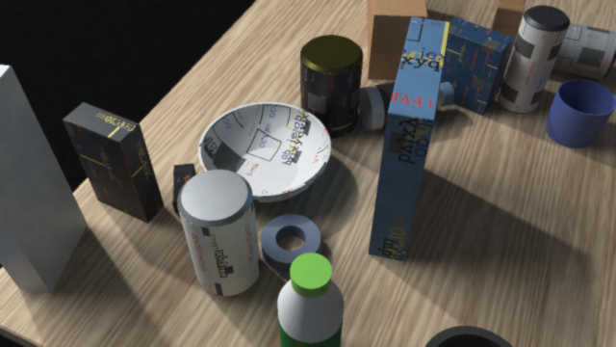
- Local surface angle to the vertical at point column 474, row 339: 1°
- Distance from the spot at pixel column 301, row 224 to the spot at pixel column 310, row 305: 193 millimeters
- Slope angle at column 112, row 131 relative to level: 0°
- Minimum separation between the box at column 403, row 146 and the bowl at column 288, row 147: 63 millimeters
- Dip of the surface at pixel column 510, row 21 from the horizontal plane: 90°
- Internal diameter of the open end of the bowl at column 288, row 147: 145 millimeters
